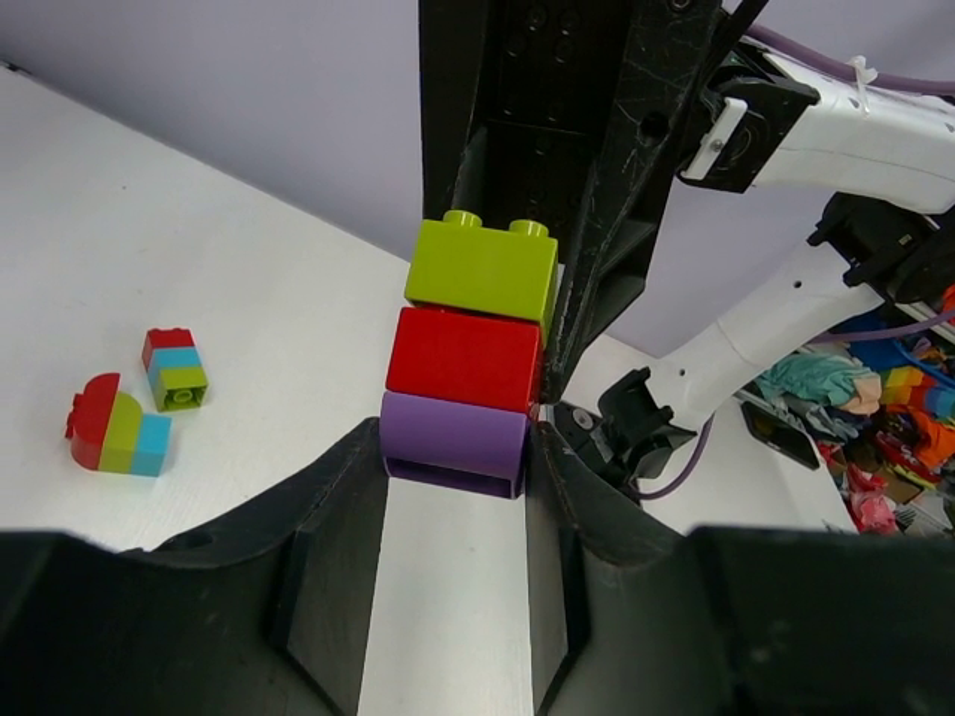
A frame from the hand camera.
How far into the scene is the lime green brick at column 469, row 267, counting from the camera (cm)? 13.0 centimeters
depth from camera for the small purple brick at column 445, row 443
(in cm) 12.5 centimeters
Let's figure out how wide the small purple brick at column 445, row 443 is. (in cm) 3.1 centimeters
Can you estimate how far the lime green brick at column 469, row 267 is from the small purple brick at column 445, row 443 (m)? 0.039 meters
